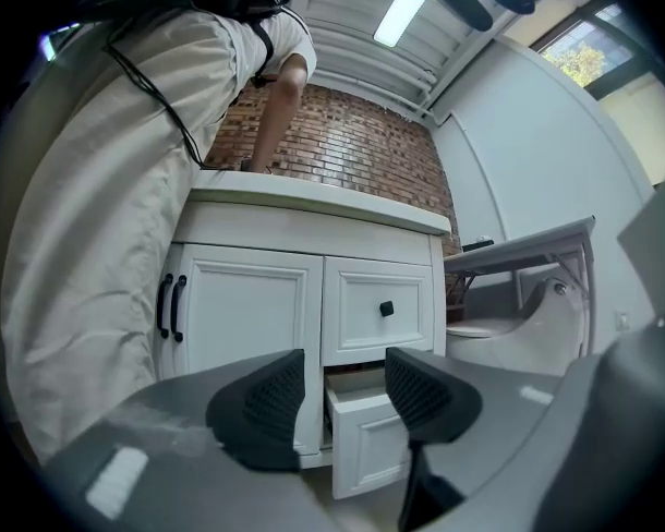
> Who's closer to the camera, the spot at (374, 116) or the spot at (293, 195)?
the spot at (293, 195)
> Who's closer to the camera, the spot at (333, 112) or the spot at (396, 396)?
the spot at (396, 396)
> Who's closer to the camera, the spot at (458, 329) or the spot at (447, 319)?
the spot at (458, 329)
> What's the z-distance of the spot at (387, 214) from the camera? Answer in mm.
337 millimetres
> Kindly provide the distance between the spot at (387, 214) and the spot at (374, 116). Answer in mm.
1397 millimetres
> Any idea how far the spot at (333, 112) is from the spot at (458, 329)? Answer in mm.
1579 millimetres
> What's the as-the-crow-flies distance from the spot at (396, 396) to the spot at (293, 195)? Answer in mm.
316 millimetres
